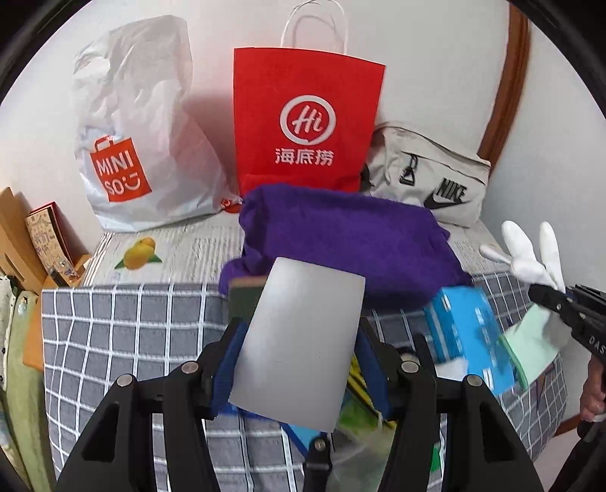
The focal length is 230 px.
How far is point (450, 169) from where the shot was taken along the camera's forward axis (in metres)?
0.381

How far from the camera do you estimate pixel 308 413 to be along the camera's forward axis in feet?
0.273

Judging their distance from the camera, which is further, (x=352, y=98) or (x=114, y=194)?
(x=352, y=98)

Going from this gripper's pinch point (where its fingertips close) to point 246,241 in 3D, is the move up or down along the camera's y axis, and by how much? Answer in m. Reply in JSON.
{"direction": "up", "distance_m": 0.062}

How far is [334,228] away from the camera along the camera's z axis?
1.234 ft

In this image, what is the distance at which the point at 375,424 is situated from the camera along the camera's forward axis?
171 mm

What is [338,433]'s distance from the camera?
186 mm

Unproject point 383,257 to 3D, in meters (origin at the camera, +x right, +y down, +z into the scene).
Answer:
(0.130, -0.008, 0.345)

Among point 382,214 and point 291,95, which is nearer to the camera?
point 291,95

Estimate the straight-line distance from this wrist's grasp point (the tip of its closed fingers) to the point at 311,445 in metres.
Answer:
0.148

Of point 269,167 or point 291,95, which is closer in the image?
point 291,95

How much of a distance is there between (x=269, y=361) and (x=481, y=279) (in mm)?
423

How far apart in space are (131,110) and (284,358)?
30.3 centimetres

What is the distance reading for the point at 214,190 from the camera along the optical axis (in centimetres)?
35.2

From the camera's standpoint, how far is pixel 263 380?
90 millimetres

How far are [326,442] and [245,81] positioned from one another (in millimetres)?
451

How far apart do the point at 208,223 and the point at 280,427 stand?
0.314 m

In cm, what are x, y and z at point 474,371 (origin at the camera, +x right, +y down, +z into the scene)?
(19.1, 11.9, 18.0)

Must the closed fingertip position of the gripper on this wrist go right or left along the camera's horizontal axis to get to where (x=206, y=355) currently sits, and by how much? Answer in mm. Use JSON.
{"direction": "left", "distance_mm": 37}

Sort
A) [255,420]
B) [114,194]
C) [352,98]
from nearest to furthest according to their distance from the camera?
[255,420], [114,194], [352,98]

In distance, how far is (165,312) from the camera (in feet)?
0.777

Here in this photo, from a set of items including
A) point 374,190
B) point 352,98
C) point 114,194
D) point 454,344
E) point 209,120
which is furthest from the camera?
point 374,190

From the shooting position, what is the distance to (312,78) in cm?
25.6

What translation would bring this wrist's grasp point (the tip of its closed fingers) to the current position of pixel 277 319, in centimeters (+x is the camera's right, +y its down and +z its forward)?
(-1.0, -0.9, -2.6)

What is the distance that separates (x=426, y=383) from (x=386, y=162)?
16.91 inches

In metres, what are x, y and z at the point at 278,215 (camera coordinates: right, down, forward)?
(-0.034, -0.078, 0.377)

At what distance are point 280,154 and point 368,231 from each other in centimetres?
19.7
